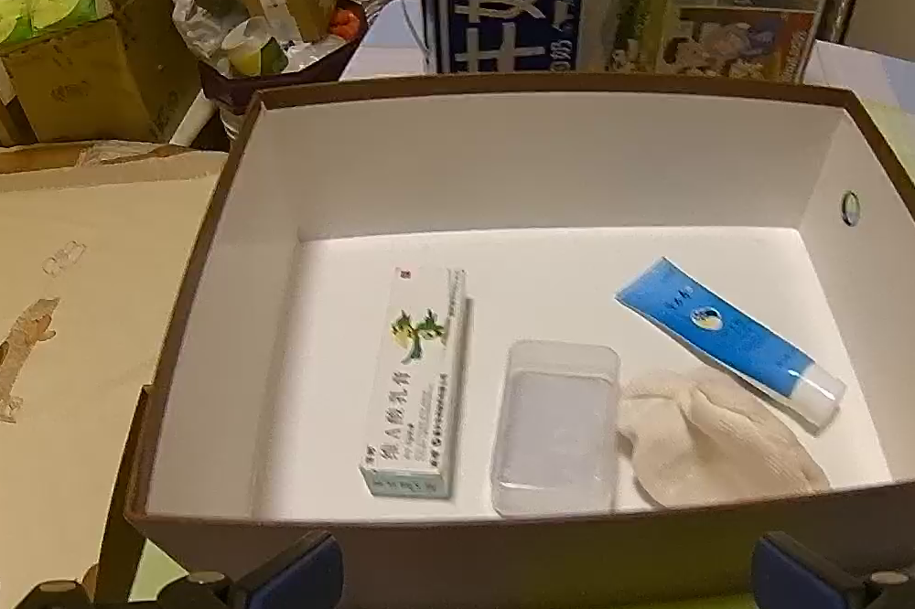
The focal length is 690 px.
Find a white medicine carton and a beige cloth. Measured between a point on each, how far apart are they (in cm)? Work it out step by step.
White medicine carton: pixel (418, 384), depth ≈ 32.9 cm
Beige cloth: pixel (710, 449), depth ≈ 29.4 cm
Difference across the image ≈ 13.7 cm
Depth difference = 32.9 - 29.4 = 3.5 cm
Distance = √(difference across the image² + depth difference²) = √(13.7² + 3.5²) = 14.1 cm
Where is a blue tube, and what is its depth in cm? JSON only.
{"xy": [725, 335], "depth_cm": 37.6}
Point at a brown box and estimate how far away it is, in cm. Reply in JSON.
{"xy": [198, 305], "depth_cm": 25.4}
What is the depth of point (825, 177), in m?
0.392
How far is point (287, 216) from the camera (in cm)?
38.5
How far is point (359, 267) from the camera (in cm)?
40.6
